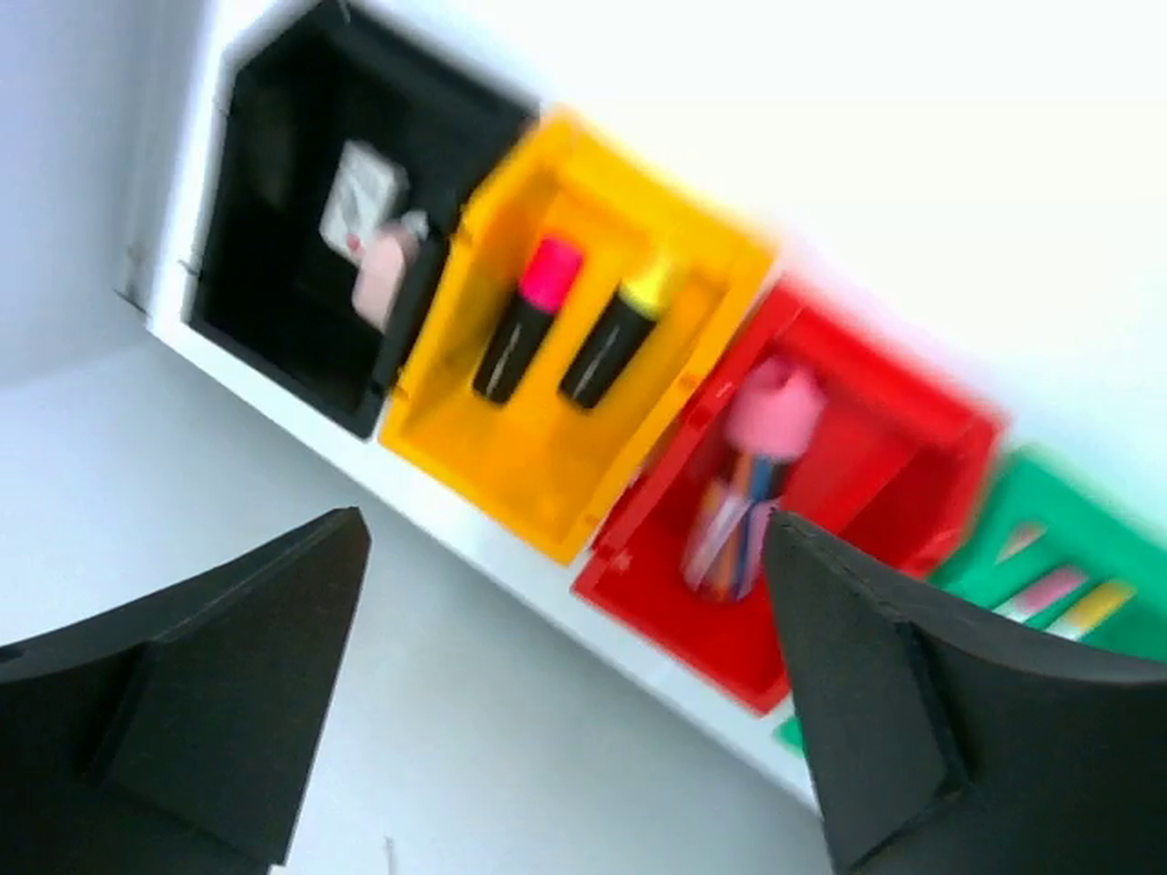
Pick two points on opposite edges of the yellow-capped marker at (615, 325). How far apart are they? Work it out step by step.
True span ≈ 2.4 cm
Edge pixels: (602, 316), (641, 343)
Span in pixels = √((641 - 602)² + (343 - 316)²) = 47 px
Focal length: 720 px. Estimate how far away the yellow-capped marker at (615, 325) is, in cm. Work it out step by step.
Depth = focal length × true span / span in pixels = 720 × 2.4 / 47 = 36.8 cm
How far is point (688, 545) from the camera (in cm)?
39.5
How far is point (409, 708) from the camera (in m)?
0.478
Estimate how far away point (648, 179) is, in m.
0.321
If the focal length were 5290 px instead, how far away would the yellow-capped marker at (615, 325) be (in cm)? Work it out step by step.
Depth = focal length × true span / span in pixels = 5290 × 2.4 / 47 = 270.1 cm
